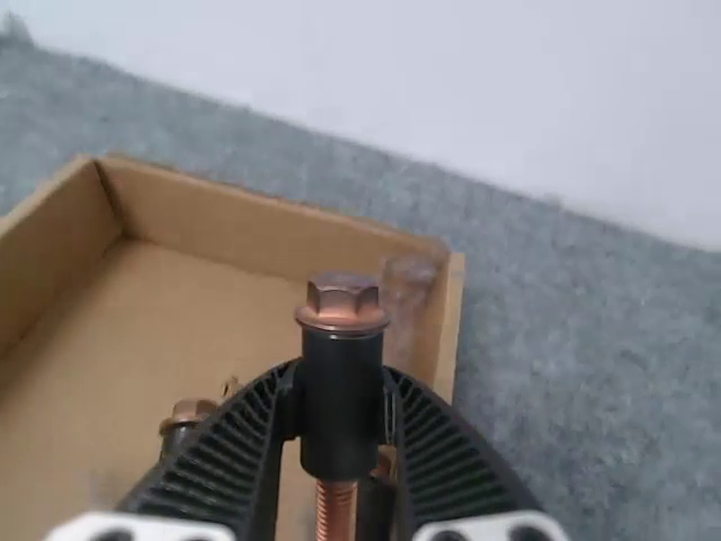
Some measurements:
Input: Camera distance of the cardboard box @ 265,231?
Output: It's roughly 25.1 cm from the lens.
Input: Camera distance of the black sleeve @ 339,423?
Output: It's roughly 11.6 cm from the lens.
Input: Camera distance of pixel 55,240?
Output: It's roughly 23.8 cm from the lens.
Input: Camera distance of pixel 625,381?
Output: It's roughly 24.6 cm from the lens.
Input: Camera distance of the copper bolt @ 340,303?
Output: It's roughly 11.4 cm from the lens.
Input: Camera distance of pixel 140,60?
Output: It's roughly 40.2 cm from the lens.
